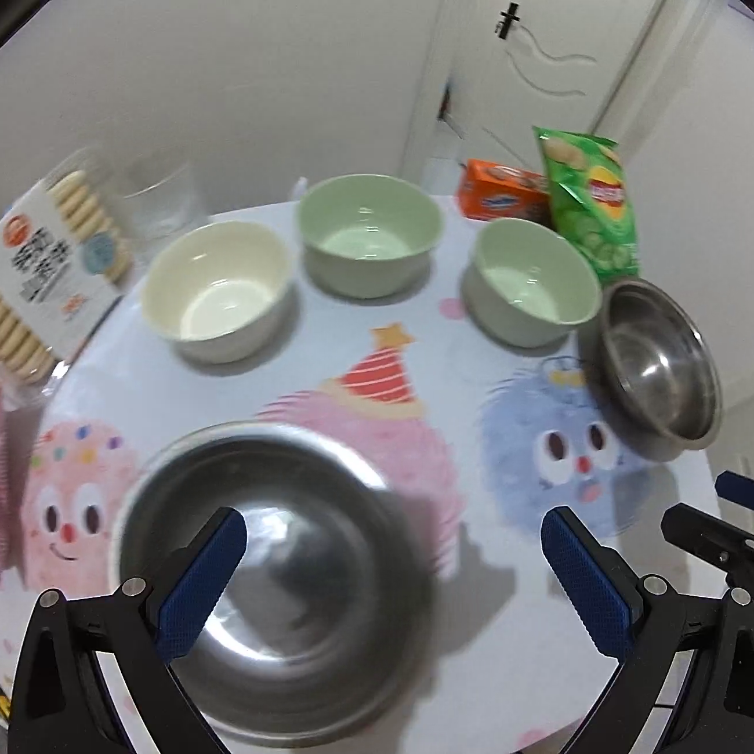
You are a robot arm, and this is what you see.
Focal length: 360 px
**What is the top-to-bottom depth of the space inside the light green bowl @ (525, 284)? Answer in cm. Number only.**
5.9

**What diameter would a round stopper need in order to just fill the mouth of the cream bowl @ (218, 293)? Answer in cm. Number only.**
10.5

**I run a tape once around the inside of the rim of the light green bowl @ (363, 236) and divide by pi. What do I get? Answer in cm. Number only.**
10.9

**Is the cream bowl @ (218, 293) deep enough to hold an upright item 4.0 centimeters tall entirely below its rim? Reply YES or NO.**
YES

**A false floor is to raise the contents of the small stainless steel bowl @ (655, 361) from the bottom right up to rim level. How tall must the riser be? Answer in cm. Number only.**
5.3

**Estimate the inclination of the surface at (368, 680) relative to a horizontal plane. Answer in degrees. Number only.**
69

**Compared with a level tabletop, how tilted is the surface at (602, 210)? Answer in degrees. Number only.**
29

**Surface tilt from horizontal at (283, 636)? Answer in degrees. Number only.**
3

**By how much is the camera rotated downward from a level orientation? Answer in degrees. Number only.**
63

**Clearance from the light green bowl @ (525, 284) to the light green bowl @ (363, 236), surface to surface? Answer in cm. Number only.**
3.1

